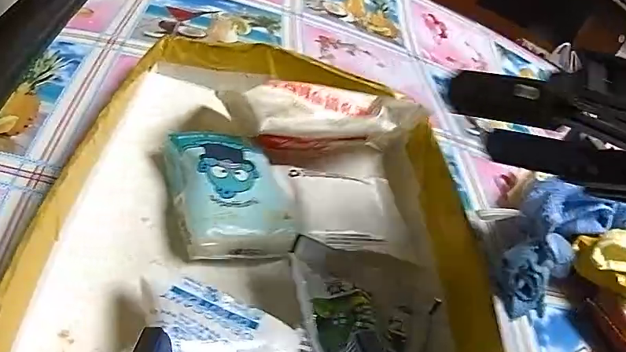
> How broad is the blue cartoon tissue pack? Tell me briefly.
Close to 5.4 cm.
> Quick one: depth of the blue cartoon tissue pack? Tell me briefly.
22.0 cm.
